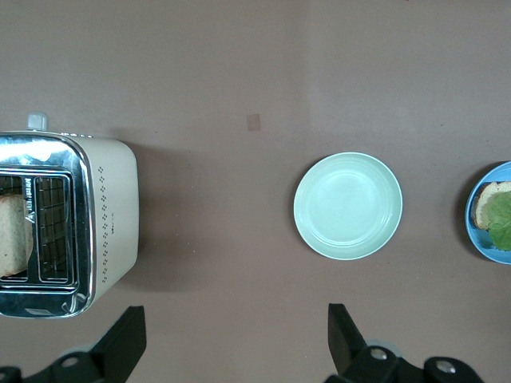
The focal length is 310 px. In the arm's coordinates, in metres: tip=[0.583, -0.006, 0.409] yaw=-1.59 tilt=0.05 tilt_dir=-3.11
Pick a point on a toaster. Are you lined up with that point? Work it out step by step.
Toaster: pixel (69, 183)
Spot straight below the gripper: (252, 196)
Offset right in the picture ≈ -0.225 m
Offset up in the picture ≈ 0.048 m
Picture right, in the arm's axes = (cos(yaw), sin(yaw)) = (cos(-1.59), sin(-1.59)) = (-0.019, -1.000)
Picture up, in the arm's axes = (-sin(yaw), cos(yaw)) = (1.000, -0.019)
Move = offset right × picture right + offset up × picture up = -0.225 × (-0.019, -1.000) + 0.048 × (1.000, -0.019) = (0.052, 0.224) m
Goal = tip + move = (0.583, -0.006) + (0.052, 0.224) = (0.635, 0.218) m
Distance to move = √(0.052² + 0.224²) = 0.230 m
Lined up (within 0.02 m)? 0.230 ≥ 0.02, so no
